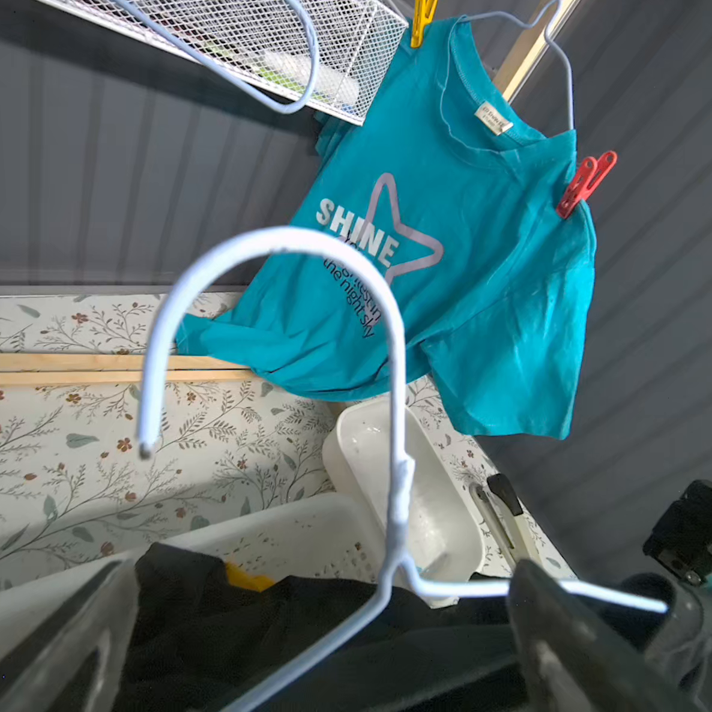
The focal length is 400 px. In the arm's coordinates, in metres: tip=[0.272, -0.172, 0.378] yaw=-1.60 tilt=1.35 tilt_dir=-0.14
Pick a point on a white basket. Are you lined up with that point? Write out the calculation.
White basket: at (244, 27)
Going straight down, the gripper lands: below the image
Gap right in the image ≈ -0.088 m
Gap up in the image ≈ 0.415 m
Image right, in the arm's axes = (cos(yaw), sin(yaw)) = (cos(-1.60), sin(-1.60)) = (-0.029, -1.000)
Image up, in the arm's axes = (-sin(yaw), cos(yaw)) = (1.000, -0.029)
Move = gap right × image right + gap up × image up = -0.088 × (-0.029, -1.000) + 0.415 × (1.000, -0.029) = (0.418, 0.076) m
Goal = tip + move = (0.272, -0.172) + (0.418, 0.076) = (0.690, -0.096) m
Length of the move = √(0.418² + 0.076²) = 0.425 m
Lined up (within 0.02 m)? 0.425 ≥ 0.02, so no
